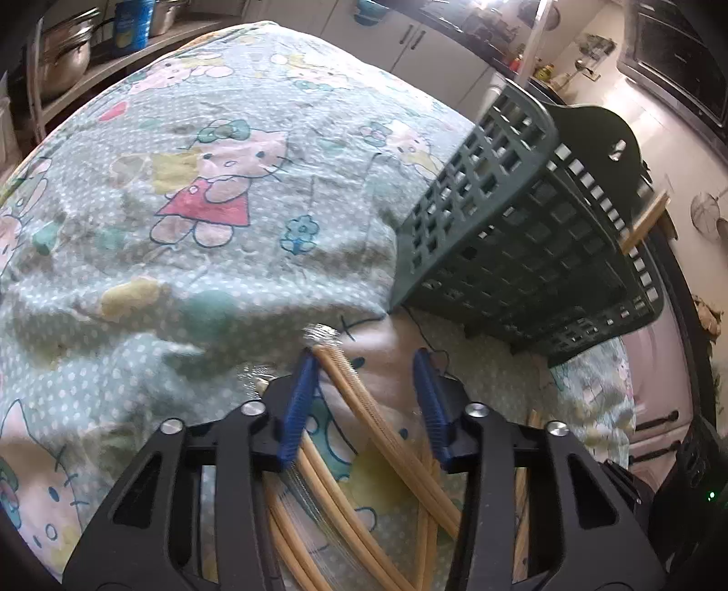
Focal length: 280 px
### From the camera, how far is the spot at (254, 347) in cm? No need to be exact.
11 centimetres

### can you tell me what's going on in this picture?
a gripper with blue-tipped fingers is over bundles of wooden chopsticks on a hello kitty tablecloth, with a dark green plastic basket nearby in a kitchen.

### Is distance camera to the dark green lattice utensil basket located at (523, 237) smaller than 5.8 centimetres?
no

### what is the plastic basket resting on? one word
tablecloth

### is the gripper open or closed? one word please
open

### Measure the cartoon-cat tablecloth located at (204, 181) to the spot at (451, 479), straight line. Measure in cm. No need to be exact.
21 centimetres

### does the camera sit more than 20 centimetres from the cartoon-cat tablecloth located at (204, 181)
no

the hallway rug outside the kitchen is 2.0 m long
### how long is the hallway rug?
2.0 m

